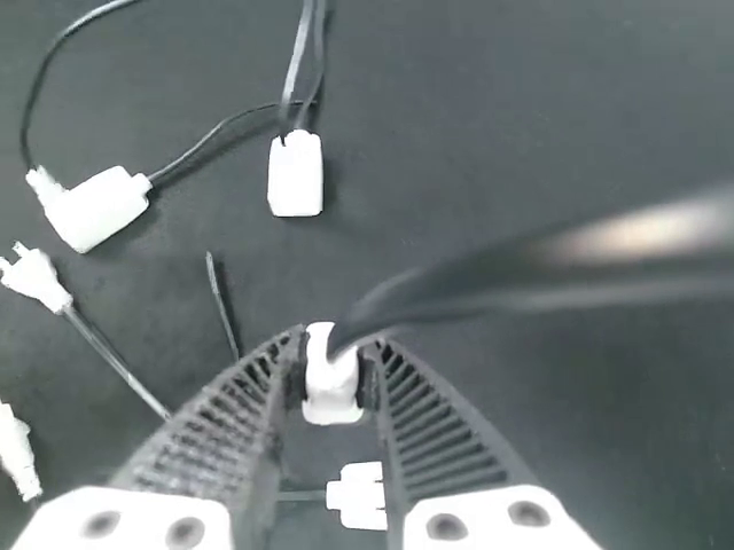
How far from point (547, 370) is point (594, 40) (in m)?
0.246

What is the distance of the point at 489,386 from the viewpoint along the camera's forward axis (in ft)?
0.905

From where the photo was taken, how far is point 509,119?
1.127 feet

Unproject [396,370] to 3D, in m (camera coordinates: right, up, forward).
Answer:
(0.008, -0.023, 0.115)

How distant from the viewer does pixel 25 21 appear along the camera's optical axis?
39.0cm

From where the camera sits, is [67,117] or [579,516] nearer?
[579,516]

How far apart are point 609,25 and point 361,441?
338mm

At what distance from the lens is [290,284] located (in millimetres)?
301

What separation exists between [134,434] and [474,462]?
0.773ft

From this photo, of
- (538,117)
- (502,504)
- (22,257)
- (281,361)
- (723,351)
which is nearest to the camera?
(502,504)

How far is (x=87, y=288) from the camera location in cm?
30.4

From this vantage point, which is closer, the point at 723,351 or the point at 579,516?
the point at 579,516

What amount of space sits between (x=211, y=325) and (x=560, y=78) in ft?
0.924

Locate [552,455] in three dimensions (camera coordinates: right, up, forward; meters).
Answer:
(0.096, -0.095, 0.263)

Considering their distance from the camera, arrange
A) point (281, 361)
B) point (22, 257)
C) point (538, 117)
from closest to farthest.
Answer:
point (281, 361), point (22, 257), point (538, 117)

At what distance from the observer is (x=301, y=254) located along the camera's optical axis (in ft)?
1.010

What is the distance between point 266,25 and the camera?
0.379m

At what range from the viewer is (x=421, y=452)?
0.293 feet

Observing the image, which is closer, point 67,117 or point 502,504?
point 502,504

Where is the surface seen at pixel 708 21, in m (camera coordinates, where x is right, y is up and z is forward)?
(0.255, 0.180, 0.379)

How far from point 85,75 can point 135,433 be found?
252mm

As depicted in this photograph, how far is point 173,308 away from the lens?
0.297 meters

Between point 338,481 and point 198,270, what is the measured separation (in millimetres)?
142
